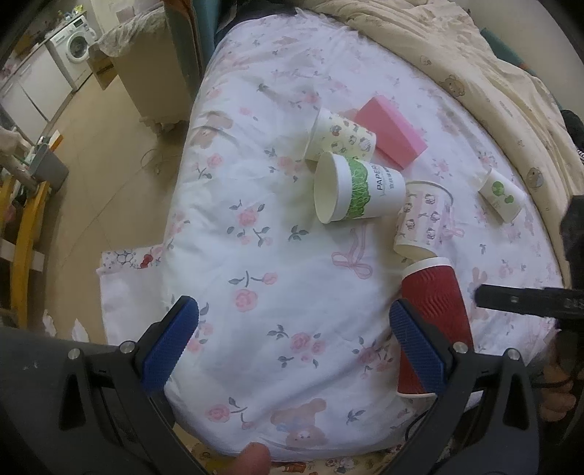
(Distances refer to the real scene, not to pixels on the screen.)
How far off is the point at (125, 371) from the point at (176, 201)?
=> 20.8 cm.
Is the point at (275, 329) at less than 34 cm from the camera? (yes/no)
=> Yes.
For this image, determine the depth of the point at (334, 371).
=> 18.1 cm.
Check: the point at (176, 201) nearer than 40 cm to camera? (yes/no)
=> Yes.
